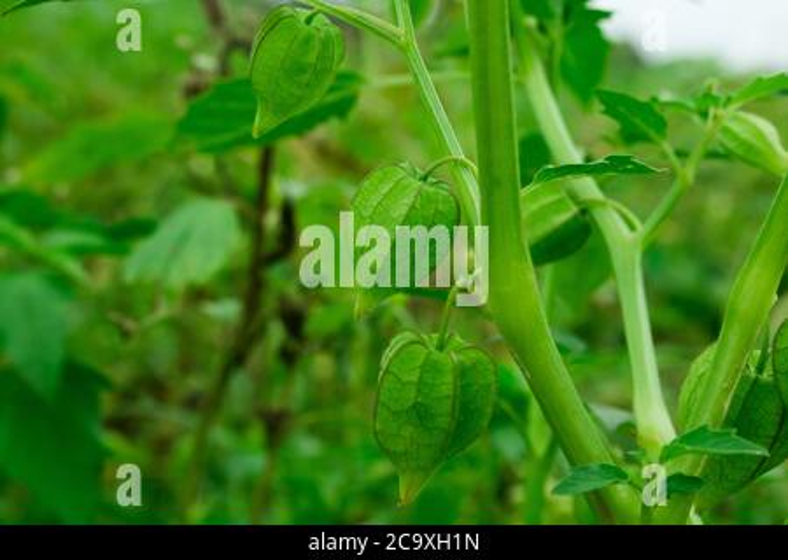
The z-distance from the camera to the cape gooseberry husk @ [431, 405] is 0.36 meters.
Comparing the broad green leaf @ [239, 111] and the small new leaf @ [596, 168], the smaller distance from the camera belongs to the small new leaf.
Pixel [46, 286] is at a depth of 0.62 meters.
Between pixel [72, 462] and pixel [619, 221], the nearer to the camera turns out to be pixel [619, 221].
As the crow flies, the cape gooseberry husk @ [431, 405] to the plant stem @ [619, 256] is 0.07 meters.
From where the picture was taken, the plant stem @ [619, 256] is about 0.41 meters away.
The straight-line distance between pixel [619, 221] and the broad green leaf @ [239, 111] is 0.11 meters.
